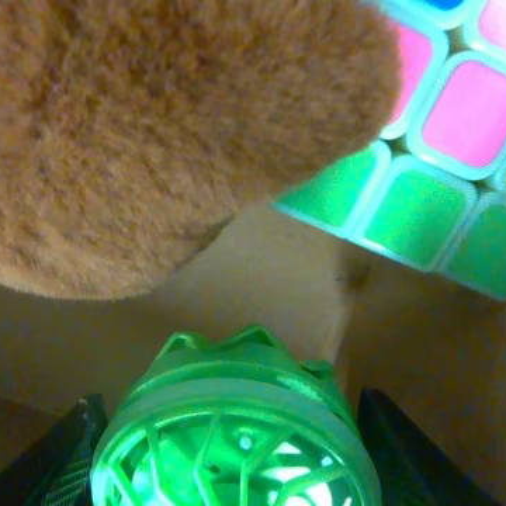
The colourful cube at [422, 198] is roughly 0.017 metres across.
